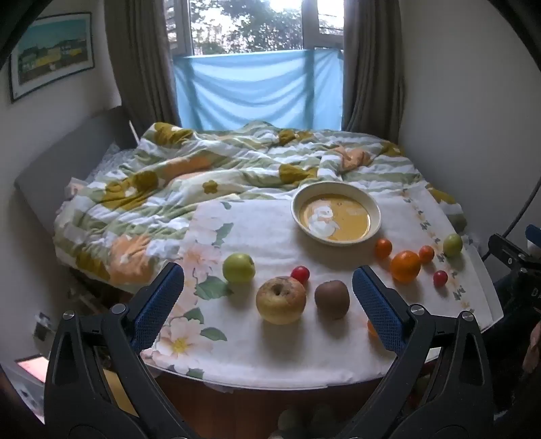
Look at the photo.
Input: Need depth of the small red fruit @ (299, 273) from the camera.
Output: 12.9 inches
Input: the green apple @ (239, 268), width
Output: 2.1 inches
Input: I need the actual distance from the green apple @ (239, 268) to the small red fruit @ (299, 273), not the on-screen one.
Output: 3.9 inches
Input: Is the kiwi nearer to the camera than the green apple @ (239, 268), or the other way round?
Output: The kiwi
